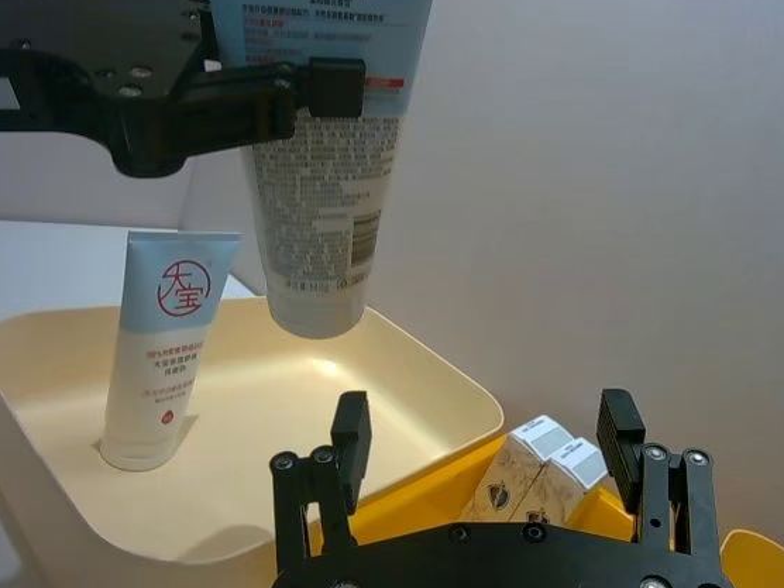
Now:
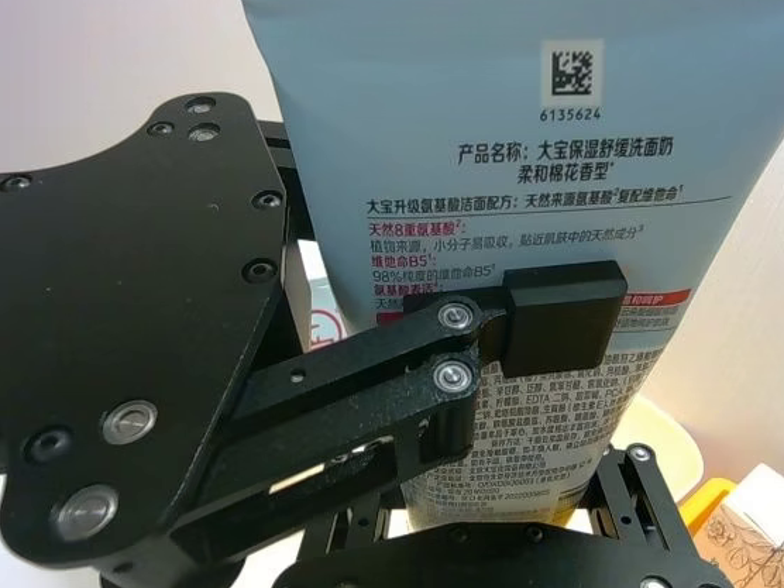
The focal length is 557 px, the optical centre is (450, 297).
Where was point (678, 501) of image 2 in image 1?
[482, 445]
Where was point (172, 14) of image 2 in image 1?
hidden
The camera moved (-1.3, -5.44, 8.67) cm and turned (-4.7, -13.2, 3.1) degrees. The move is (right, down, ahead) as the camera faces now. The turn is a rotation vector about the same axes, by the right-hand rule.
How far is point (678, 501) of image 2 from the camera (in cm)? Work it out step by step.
Match in image 1: (482, 445)
Lens distortion: small
Corrected for the turn = (482, 445) rotated by (4.7, 13.2, -3.1) degrees = (620, 397)
Disparity in y = 397 - 501 = -104 px
Pixels from centre = 397 - 297 = 100 px
Depth = (focal length * move down - pixels from centre * move ahead) / disparity = (557 * (-5.44) - 100 * 8.67) / (-104) = (-3030.08 - 867) / (-104) = -3897.08 / (-104) = 37.5 cm
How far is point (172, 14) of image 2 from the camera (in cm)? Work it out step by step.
Match in image 1: hidden, so can't triangulate
Estimated depth ≈ 59.1 cm
